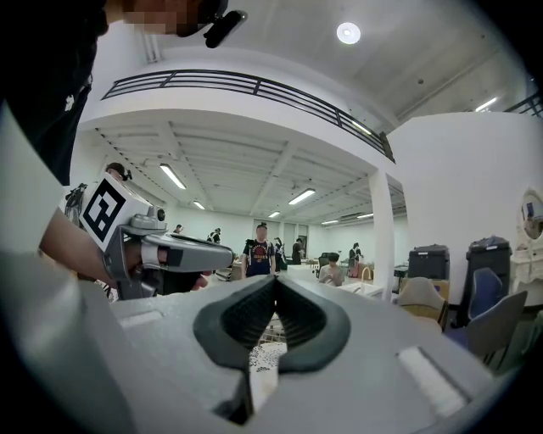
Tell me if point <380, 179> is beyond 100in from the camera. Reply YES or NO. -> NO
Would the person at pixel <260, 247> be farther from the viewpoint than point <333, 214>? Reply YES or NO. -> NO
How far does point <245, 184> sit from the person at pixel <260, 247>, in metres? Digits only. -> 1.899
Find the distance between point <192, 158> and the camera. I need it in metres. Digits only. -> 2.181
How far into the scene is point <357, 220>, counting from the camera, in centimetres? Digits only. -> 512.2
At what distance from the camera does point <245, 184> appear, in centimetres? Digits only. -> 329.2
